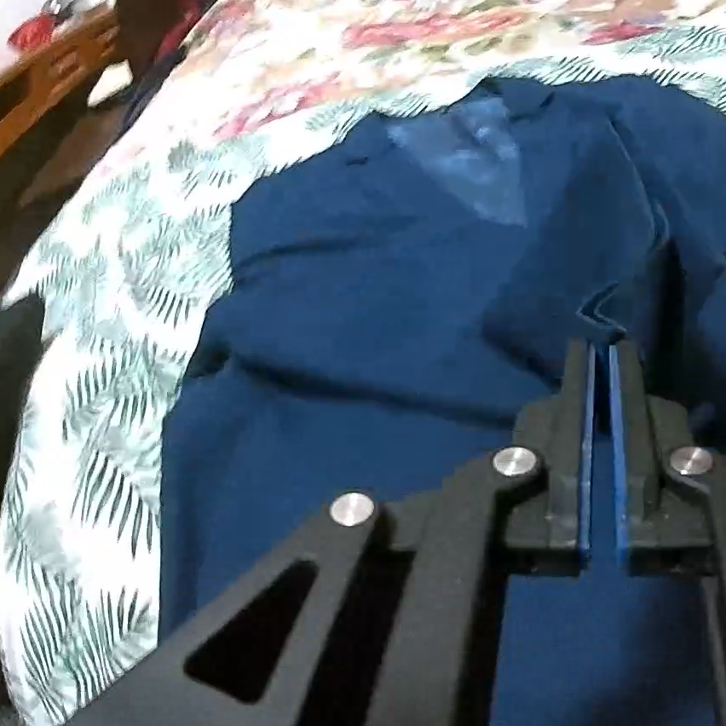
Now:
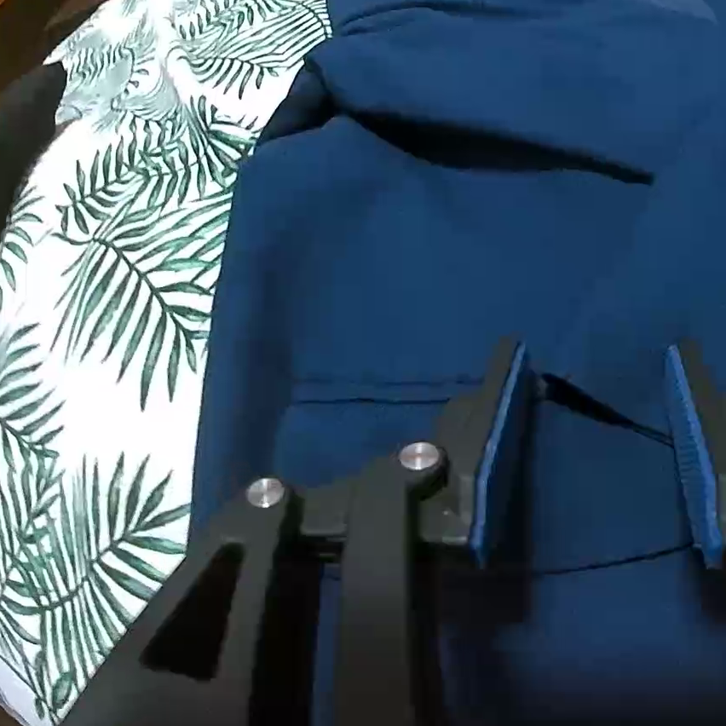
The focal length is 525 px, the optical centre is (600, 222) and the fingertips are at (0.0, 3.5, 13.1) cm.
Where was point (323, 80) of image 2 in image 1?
[218, 338]
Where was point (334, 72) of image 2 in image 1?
[225, 332]
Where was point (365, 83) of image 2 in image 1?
[248, 342]
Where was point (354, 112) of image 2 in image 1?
[245, 364]
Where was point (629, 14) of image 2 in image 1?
[453, 230]
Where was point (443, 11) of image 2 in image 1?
[306, 253]
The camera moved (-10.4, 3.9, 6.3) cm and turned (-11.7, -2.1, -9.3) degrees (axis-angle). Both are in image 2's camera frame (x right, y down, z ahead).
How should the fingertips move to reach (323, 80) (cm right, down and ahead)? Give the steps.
Match in image 1: (218, 338)
Lens distortion: too large to triangulate
Depth by eye ≈ 19.4 cm
Right of the camera ≈ -11.7 cm
Down from the camera ≈ -6.0 cm
From the fingertips = (right, down, depth) - fingertips = (-11.7, -6.0, 19.4) - (0.0, 3.5, 13.1) = (-11.7, -9.5, 6.3) cm
Is that point where the fingertips would close? no
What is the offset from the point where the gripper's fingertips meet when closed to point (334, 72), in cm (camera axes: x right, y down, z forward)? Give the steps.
Match in image 1: (225, 332)
Lens distortion: too large to triangulate
Depth by eye ≈ 19.5 cm
Right of the camera ≈ -11.2 cm
Down from the camera ≈ -6.4 cm
From the fingertips = (right, down, depth) - fingertips = (-11.2, -6.4, 19.5) - (0.0, 3.5, 13.1) = (-11.2, -9.9, 6.4) cm
Is that point where the fingertips would close? no
